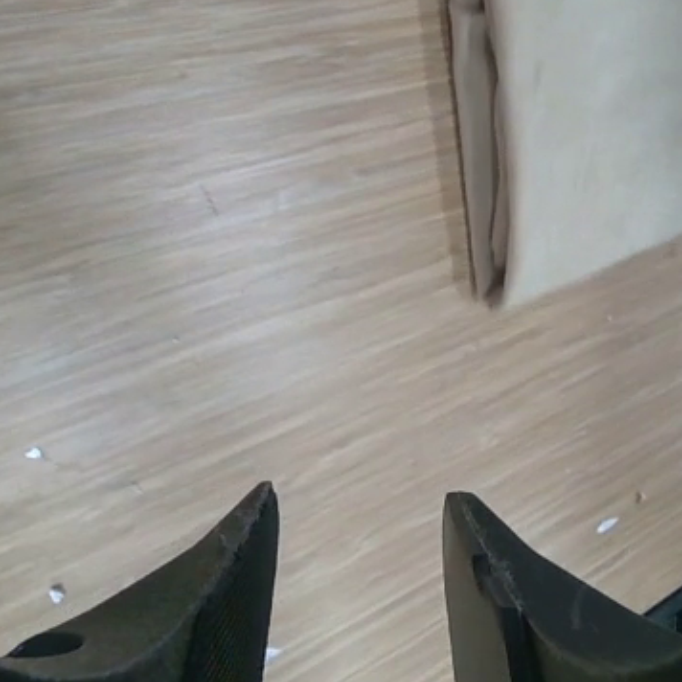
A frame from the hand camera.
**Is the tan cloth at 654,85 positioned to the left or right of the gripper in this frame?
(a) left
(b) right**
(b)

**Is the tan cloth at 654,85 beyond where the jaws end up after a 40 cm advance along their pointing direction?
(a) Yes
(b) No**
(b)

